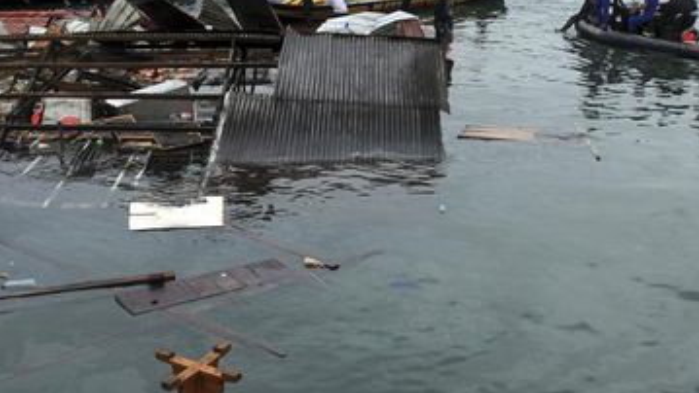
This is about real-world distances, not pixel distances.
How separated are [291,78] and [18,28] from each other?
10.3m

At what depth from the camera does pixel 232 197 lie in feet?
48.7

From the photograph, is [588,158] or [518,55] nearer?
[588,158]

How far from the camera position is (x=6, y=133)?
55.0ft

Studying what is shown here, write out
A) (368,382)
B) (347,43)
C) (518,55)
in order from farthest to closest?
(518,55), (347,43), (368,382)

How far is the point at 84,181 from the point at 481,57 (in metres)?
15.1

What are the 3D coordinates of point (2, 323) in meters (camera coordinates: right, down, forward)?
(-4.07, 1.50, 10.93)

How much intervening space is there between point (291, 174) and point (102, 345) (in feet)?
19.6

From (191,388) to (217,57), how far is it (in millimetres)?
13147

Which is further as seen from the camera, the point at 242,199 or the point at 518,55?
the point at 518,55

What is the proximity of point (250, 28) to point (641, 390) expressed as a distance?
12.2 meters

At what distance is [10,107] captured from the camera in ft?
60.6

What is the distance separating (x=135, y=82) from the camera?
1958 centimetres

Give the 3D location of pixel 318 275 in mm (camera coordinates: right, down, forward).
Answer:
(-412, 1033, 12320)

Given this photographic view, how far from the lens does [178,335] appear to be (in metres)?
10.7

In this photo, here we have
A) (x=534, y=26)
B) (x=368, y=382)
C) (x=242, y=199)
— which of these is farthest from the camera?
(x=534, y=26)

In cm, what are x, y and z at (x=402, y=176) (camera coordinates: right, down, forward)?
(88, -35, 1590)

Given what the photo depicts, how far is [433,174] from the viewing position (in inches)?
637

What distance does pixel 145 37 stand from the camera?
1909cm

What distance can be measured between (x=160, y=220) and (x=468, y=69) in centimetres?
1412

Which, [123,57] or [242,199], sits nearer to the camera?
[242,199]

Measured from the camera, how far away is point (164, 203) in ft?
47.2

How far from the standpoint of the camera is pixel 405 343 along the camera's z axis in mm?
10772
